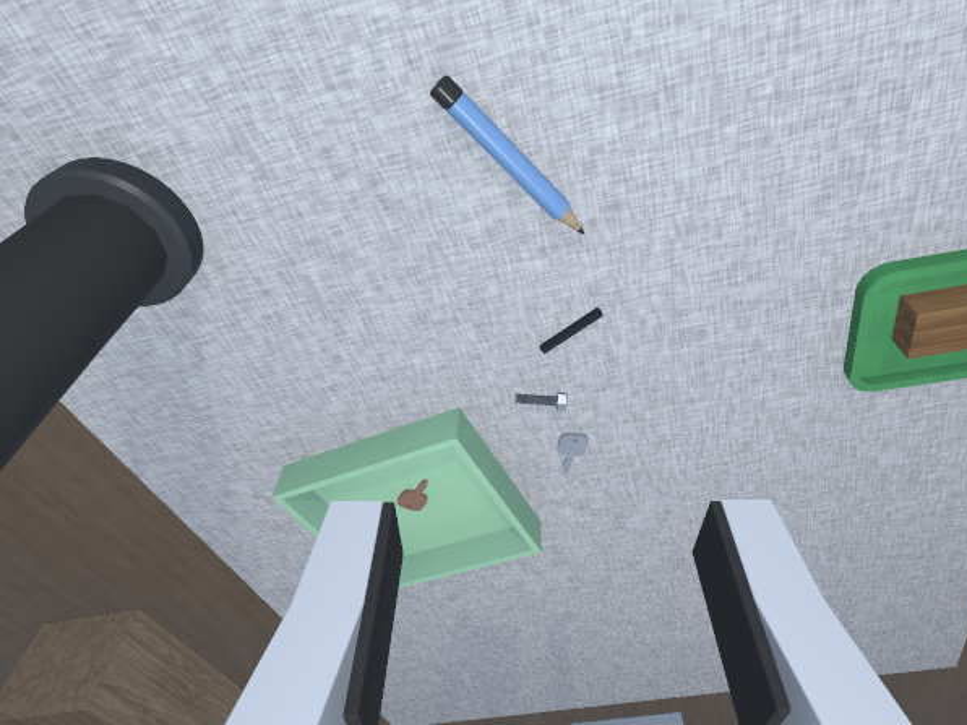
Input: How far away from the fingertips is the block in inches? Digits only.
Output: 14.5
Input: Let me know if the driver bit or the tray at (932, 273) is nearer to the fingertips.
Output: driver bit
Input: How much do the fingers need to go left or right to get in line with the key at (571, 448) in inches? Digits only. Count right as positive.
Output: 1.6
Input: Relative to my fingertips, how far to the side is the marker in inches? Digits only. Use signs: + is right.
Output: -0.4
Input: Must the jaws be moved left so they line up with the key at (414, 497)? Return a boolean.
Output: true
Input: How far left or right of the fingertips is the tray at (451, 492) in inches? Digits only. Positive means right.
Output: -2.3
Input: Robot, how far forward along the approach axis is the bolt from your fingertips in inches? Digits only.
Output: 9.5
